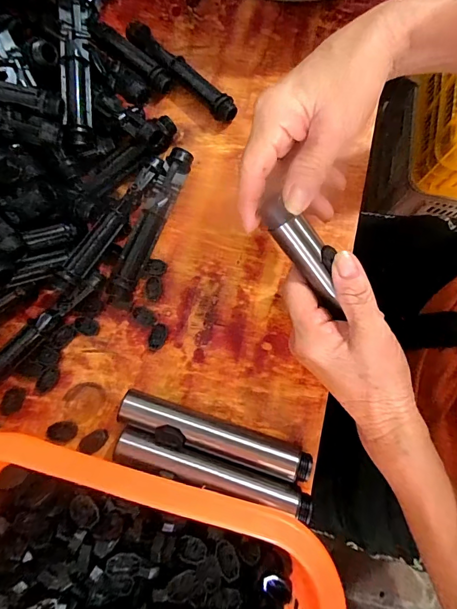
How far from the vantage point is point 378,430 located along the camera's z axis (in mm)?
259

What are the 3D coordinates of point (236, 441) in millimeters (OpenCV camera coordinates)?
(7, 101, 305)

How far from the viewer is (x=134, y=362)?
337 mm

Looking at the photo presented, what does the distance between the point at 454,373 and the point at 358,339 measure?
13.5 centimetres

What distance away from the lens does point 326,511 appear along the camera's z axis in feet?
1.44

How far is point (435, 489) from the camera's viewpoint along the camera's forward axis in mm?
241

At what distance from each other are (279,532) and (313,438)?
0.10m

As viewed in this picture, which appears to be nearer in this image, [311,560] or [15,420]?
[311,560]

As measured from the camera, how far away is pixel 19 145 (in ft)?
1.00

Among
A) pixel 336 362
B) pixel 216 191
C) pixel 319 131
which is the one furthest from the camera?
pixel 216 191

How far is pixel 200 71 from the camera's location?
368 millimetres

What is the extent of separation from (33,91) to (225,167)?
0.561ft

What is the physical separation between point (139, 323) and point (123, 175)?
14.0cm

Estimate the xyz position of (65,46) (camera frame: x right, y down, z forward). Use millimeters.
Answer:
(-147, -233, 320)

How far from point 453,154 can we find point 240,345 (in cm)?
51.5

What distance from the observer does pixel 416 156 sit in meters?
0.69

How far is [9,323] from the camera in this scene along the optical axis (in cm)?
34.5

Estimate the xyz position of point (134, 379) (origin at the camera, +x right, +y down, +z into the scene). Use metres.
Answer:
(-0.078, 0.060, 0.335)

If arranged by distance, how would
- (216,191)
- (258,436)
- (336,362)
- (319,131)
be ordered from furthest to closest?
(216,191) → (258,436) → (336,362) → (319,131)

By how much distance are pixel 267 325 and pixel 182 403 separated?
0.10 m

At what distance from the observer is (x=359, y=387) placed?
0.835 feet

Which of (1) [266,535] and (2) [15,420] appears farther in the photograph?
(2) [15,420]
